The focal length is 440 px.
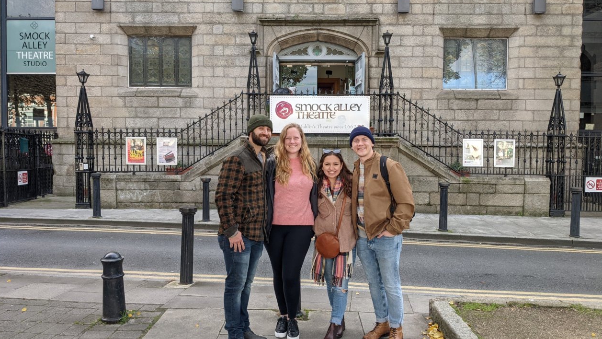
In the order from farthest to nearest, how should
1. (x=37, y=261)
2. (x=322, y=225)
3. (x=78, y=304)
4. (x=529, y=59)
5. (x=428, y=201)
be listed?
(x=529, y=59), (x=428, y=201), (x=37, y=261), (x=78, y=304), (x=322, y=225)

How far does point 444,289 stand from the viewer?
589cm

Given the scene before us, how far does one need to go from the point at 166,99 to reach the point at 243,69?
279 centimetres

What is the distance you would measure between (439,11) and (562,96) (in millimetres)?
4832

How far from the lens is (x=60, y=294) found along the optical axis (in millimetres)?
5198

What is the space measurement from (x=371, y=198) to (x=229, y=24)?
12161 mm

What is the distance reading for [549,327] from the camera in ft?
13.1

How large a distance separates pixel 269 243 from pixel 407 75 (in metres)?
11.8

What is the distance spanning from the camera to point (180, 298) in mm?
5061

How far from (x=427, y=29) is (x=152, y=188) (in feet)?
32.6

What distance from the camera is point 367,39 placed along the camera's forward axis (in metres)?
14.5

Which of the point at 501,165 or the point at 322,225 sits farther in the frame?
the point at 501,165

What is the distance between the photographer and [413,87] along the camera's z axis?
570 inches

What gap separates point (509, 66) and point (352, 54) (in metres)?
5.28

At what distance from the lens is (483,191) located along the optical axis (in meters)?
11.8

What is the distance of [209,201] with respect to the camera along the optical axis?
34.6 feet

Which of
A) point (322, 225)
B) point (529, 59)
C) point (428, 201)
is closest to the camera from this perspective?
point (322, 225)

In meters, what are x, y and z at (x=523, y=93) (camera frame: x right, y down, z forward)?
(7.30, -2.50, 14.40)

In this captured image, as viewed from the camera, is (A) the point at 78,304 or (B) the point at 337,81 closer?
(A) the point at 78,304

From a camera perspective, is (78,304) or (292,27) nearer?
(78,304)

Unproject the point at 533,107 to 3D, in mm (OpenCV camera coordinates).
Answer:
(7624, -2028, 14382)

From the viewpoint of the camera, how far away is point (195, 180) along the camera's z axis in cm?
1198

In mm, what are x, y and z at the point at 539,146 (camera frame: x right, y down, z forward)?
(7682, -739, 14087)
